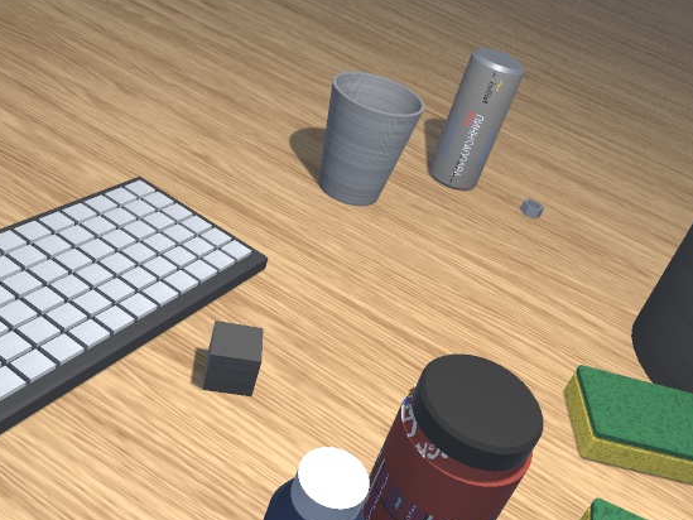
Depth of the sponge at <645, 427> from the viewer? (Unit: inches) 19.0 inches
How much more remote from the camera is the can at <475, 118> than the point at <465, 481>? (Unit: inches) 15.3 inches
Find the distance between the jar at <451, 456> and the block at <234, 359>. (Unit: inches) 6.5 inches
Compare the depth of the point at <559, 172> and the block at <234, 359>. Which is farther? the point at <559, 172>
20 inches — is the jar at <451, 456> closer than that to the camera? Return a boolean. true
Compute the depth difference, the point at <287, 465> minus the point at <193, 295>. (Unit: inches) -2.8 inches
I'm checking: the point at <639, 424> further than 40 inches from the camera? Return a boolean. false
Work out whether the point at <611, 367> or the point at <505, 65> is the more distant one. the point at <505, 65>
